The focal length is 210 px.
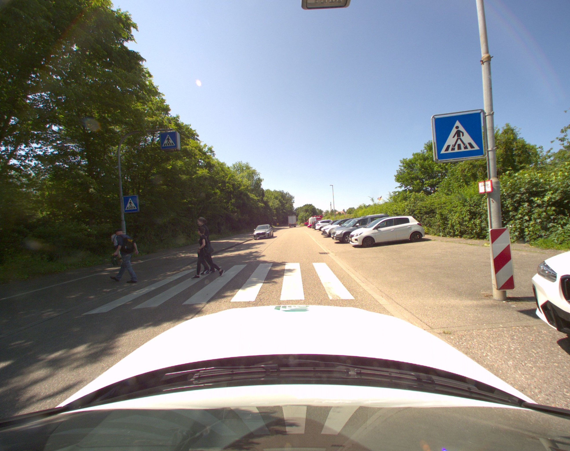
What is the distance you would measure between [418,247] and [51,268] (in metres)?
14.8

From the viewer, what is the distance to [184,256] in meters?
11.6

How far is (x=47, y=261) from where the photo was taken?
28.0 ft

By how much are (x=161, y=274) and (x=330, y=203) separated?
243ft

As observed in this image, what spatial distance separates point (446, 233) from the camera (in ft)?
38.3

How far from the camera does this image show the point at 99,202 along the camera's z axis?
41.4 ft

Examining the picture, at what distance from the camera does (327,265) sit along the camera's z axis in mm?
7557

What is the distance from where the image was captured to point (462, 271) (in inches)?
213

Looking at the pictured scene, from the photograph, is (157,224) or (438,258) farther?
(157,224)

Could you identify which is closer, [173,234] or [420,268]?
[420,268]

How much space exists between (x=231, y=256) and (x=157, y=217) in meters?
8.65

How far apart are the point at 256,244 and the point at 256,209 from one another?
113ft

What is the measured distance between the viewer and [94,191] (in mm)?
10387

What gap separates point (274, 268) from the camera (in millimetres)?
7356

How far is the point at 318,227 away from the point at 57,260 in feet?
88.8

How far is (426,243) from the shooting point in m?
9.97

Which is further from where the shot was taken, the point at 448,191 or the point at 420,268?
the point at 448,191

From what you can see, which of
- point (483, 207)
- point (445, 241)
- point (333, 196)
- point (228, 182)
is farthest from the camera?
point (333, 196)

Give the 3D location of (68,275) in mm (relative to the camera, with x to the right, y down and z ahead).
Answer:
(-8021, 1854, 7765)

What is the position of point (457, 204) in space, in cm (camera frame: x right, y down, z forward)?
(856, -97, 1087)

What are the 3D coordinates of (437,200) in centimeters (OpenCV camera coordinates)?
(922, -148, 1327)

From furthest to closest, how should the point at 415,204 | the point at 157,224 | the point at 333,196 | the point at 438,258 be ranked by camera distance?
1. the point at 333,196
2. the point at 157,224
3. the point at 415,204
4. the point at 438,258

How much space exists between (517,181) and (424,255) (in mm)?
4508
